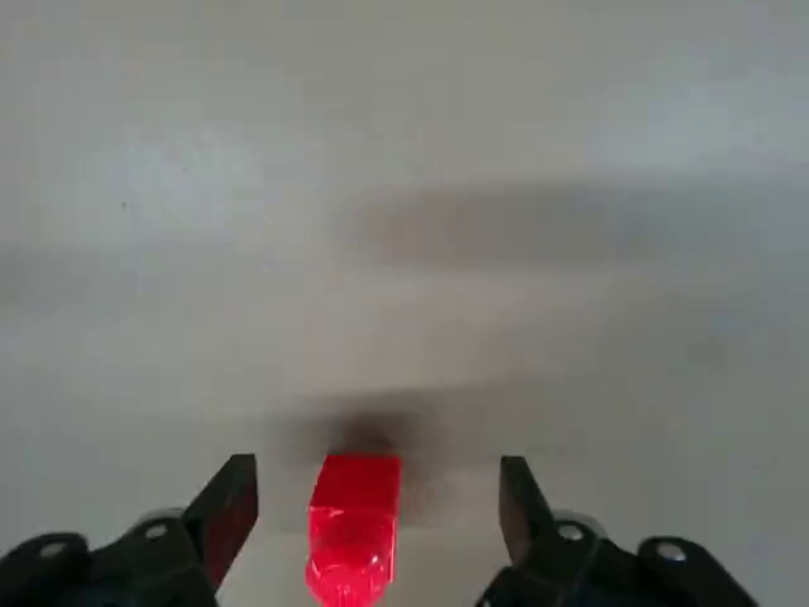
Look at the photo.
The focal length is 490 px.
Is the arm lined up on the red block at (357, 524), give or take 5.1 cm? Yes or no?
yes
